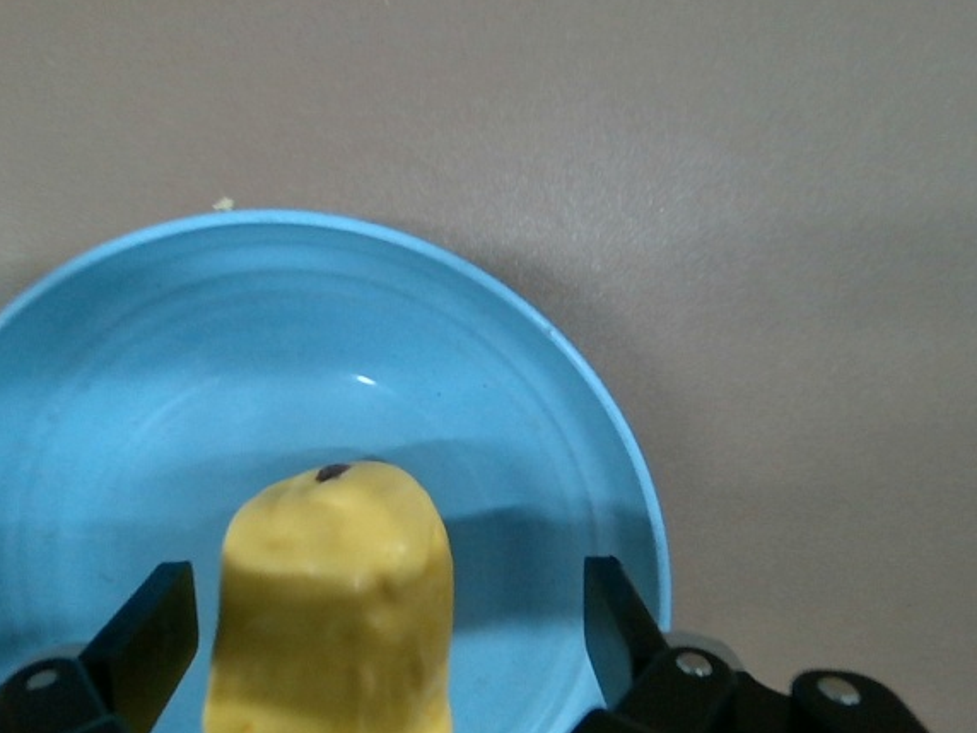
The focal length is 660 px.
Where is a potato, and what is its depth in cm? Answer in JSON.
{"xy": [339, 581], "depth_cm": 13.6}
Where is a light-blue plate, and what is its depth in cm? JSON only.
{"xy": [313, 334], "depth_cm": 17.6}
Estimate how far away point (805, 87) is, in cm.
17.4
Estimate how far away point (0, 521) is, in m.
0.18
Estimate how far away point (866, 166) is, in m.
0.18
